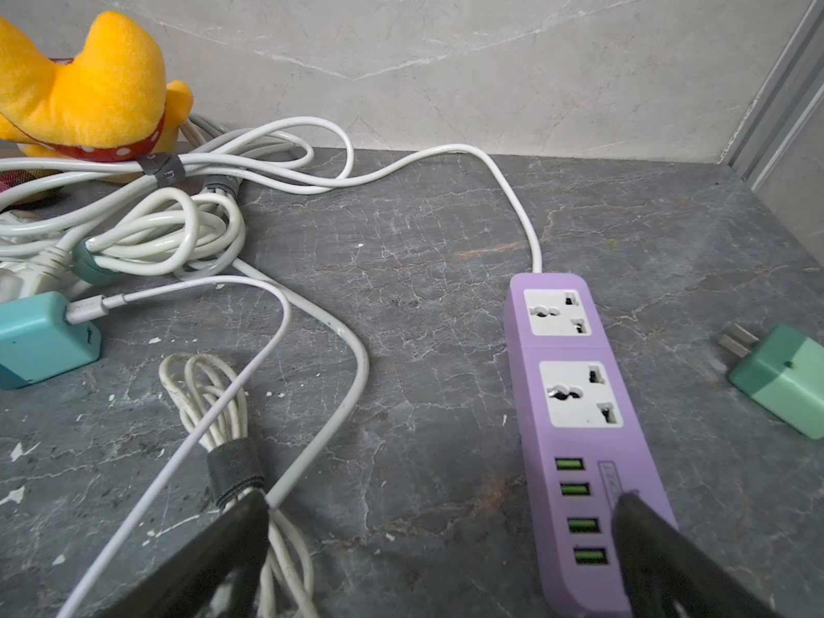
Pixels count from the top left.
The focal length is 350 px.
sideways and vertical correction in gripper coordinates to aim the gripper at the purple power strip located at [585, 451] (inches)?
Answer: 2.4 to the right and 1.3 down
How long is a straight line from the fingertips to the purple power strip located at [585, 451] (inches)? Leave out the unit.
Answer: 3.4
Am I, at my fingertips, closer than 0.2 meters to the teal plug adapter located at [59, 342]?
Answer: no
